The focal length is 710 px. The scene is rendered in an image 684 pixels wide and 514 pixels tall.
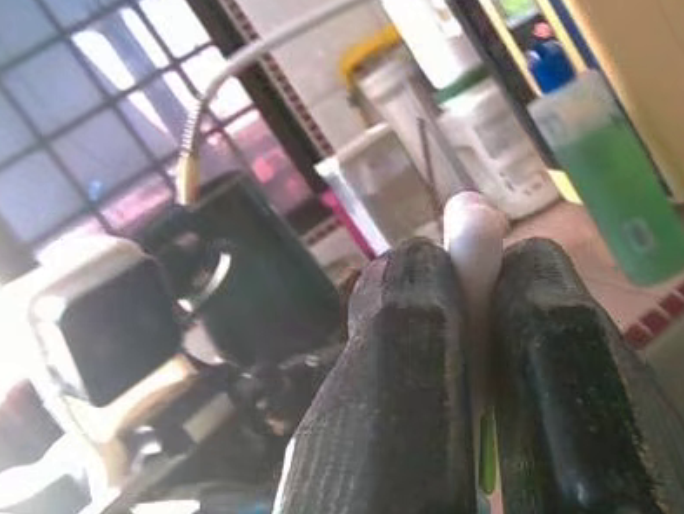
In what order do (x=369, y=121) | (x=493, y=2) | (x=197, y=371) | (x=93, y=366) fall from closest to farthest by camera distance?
(x=93, y=366)
(x=197, y=371)
(x=493, y=2)
(x=369, y=121)

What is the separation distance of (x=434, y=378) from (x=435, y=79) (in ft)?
2.788

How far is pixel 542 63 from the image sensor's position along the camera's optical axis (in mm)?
508

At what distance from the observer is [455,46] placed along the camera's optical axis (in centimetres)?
80.8

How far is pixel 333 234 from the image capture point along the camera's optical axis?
1.125m

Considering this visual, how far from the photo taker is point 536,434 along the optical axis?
0.062m

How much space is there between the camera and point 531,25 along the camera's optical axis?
600 mm

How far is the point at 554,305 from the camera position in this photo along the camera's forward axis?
0.074 metres

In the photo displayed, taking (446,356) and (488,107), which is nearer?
(446,356)

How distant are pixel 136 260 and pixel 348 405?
195mm

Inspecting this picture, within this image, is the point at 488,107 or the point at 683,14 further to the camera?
the point at 488,107

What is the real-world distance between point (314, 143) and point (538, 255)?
1070 millimetres

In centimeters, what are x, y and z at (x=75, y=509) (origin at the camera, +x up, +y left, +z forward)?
(-9.8, 10.3, 29.0)

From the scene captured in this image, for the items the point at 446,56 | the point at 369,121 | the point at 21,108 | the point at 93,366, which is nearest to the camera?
the point at 93,366

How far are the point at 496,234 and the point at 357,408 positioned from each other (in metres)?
0.039

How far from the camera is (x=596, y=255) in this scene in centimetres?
64.2

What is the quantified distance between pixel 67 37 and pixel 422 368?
1304 mm

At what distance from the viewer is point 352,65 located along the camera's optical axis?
1043mm

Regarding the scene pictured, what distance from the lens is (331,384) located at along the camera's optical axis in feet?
0.227

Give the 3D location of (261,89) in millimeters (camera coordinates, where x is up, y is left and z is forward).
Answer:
(268, 126, 1137)

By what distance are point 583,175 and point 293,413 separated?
1.157 ft

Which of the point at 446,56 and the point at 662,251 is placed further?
the point at 446,56

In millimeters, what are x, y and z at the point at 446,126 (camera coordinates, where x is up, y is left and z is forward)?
(167, -135, 885)
